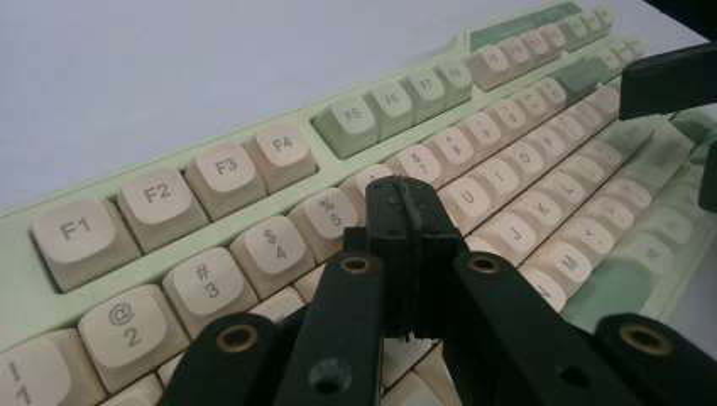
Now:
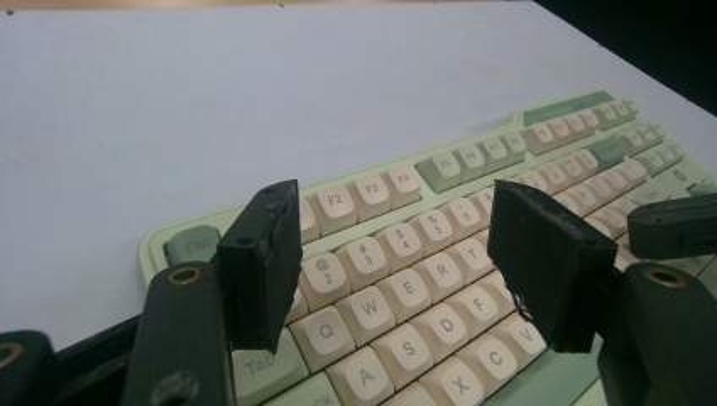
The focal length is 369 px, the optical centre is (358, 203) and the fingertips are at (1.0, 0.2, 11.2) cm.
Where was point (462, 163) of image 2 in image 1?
[378, 111]
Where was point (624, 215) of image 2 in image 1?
[600, 164]
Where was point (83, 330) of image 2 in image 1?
out of view
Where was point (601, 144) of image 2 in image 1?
[569, 70]
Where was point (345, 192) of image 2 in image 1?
[178, 177]
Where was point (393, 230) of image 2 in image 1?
[259, 232]
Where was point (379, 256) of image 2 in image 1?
[231, 279]
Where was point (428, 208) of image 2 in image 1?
[325, 186]
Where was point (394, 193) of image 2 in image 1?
[268, 169]
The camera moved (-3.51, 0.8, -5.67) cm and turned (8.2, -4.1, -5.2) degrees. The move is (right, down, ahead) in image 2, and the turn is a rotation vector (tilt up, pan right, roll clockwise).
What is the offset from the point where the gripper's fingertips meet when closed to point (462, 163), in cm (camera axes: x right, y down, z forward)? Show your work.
Same point in image 1: (378, 111)
Lens distortion: small
Corrected for the turn = (378, 111) rotated by (-8.2, 4.1, 5.2) degrees = (410, 168)
Disparity in x = 410 - 462 = -52 px
Pixels from centre = 410 - 358 = 52 px
Depth = (focal length * move right - pixels from centre * move ahead) / disparity = (369 * (-3.51) - 52 * (-5.67)) / (-52) = (-1295.19 - (-294.84)) / (-52) = -1000.35 / (-52) = 19.2 cm
Right of the camera = (x - centre x) * depth / focal length = (462 - 358) * 19.2 / 369 = 5.4 cm
Down from the camera = (y - centre y) * depth / focal length = (163 - 203) * 19.2 / 369 = -2.1 cm
From the fingertips = (right, down, depth) - fingertips = (5.4, -2.1, 19.2) - (1.0, 0.2, 11.2) = (4.4, -2.3, 8.0) cm
Between the fingers? no
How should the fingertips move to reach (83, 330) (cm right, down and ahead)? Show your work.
Same point in image 1: out of view, so can't triangulate
Depth by eye ≈ 13.7 cm
Right of the camera = (x - centre x) * depth / focal length = (83 - 358) * 13.7 / 369 = -10.2 cm
Down from the camera = (y - centre y) * depth / focal length = (330 - 203) * 13.7 / 369 = 4.7 cm
From the fingertips = (right, down, depth) - fingertips = (-10.2, 4.7, 13.7) - (1.0, 0.2, 11.2) = (-11.2, 4.5, 2.5) cm
Between the fingers? no
